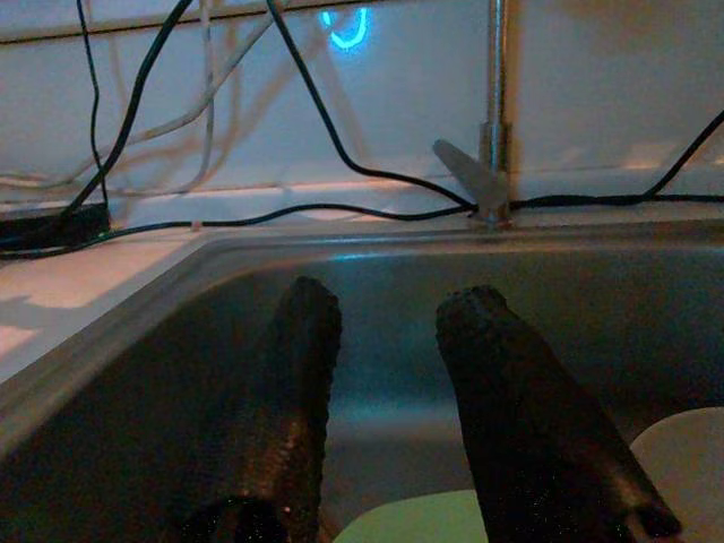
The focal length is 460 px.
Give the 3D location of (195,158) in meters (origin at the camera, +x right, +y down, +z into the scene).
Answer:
(-0.162, -0.102, 0.434)

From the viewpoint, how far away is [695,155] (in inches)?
14.70

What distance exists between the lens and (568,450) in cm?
5.9

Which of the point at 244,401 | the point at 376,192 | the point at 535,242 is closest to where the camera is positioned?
the point at 244,401

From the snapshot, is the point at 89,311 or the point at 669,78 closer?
the point at 89,311

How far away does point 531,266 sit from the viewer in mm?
337

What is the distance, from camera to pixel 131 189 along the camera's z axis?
1.504 ft

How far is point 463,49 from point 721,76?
0.651ft

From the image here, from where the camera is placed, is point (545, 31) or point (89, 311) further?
point (545, 31)

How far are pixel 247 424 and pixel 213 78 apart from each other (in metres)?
0.39

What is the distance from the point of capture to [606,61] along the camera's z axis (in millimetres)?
354

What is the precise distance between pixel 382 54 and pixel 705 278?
0.951 feet

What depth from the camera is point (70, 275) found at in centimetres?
35.4

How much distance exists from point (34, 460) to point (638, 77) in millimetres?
451

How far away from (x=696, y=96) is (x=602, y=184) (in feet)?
0.30

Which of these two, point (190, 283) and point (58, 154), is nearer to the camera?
point (190, 283)

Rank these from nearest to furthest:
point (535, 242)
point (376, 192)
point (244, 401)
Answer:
point (244, 401), point (535, 242), point (376, 192)

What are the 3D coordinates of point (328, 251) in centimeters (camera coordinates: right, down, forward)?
(-2.8, -1.1, 35.9)

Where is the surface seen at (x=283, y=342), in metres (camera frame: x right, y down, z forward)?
(-0.014, 0.013, 0.076)

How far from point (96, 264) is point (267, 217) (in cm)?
15.1

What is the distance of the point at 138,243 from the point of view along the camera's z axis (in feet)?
1.37

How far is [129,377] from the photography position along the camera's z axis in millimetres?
234

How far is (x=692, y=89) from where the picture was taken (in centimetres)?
35.5
